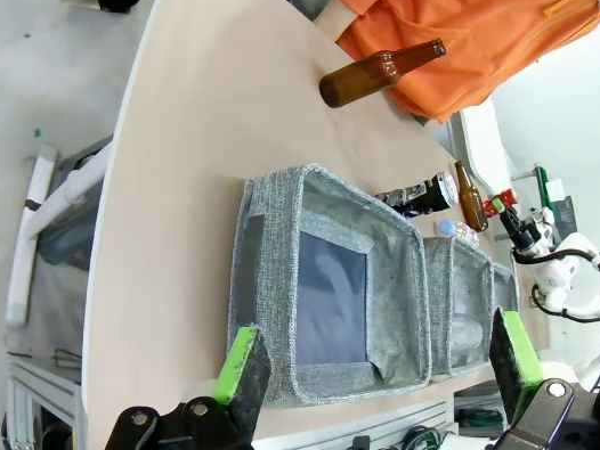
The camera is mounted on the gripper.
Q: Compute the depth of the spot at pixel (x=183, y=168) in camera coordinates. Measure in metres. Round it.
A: 0.39
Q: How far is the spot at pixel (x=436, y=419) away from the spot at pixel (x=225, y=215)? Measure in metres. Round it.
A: 0.92
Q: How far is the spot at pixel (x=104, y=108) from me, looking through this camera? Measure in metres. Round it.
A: 1.22
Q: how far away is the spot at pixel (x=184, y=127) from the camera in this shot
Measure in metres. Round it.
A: 0.40
